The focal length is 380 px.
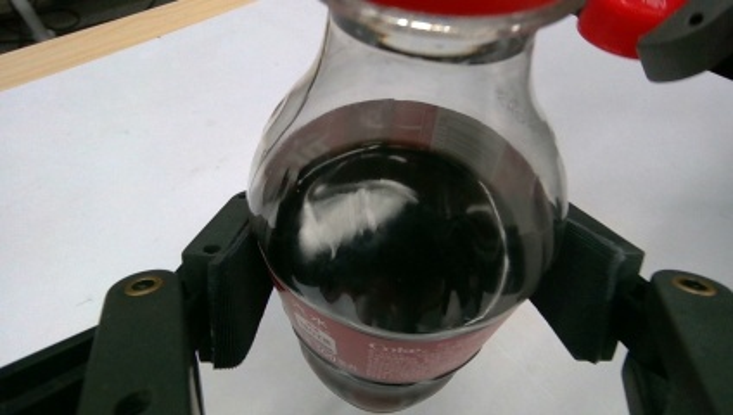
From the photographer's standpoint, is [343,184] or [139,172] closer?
[343,184]

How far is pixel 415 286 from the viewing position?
67 mm

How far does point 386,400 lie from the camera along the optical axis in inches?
4.29

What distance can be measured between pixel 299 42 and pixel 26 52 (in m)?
0.270

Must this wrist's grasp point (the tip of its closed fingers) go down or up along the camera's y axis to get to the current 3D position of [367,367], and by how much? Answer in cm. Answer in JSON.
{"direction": "down", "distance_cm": 2.9}

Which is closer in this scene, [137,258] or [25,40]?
[137,258]

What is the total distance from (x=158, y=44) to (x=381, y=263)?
1.285 ft

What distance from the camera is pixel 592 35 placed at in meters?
0.111

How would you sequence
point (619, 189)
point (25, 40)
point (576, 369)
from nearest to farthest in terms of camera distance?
point (576, 369), point (619, 189), point (25, 40)

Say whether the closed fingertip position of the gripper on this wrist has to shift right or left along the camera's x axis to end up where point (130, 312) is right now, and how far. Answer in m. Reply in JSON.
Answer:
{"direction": "left", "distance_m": 0.048}

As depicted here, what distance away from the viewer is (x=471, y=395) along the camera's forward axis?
0.197 meters

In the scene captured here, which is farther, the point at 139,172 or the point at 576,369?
the point at 139,172

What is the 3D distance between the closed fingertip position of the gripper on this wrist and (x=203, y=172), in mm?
206

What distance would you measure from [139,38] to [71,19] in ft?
4.978

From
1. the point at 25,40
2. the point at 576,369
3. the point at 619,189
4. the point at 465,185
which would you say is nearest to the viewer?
the point at 465,185

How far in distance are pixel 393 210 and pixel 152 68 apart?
0.357m

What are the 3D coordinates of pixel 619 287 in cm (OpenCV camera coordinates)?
(4.9, 1.6, 7.2)

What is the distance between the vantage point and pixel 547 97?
0.350 meters

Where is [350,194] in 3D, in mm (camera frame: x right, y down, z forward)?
(-3, -2, 67)

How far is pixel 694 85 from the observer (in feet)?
1.228

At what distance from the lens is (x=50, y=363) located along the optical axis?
0.058 meters

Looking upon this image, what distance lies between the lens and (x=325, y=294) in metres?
0.071

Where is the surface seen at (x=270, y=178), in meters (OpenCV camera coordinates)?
(-0.020, -0.006, 0.077)

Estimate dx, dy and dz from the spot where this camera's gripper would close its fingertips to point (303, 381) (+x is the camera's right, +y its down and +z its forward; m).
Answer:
(-0.043, 0.083, 0.082)

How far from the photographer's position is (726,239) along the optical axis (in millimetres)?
265

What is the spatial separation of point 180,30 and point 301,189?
39.1 cm

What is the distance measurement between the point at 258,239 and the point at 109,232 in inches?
8.21
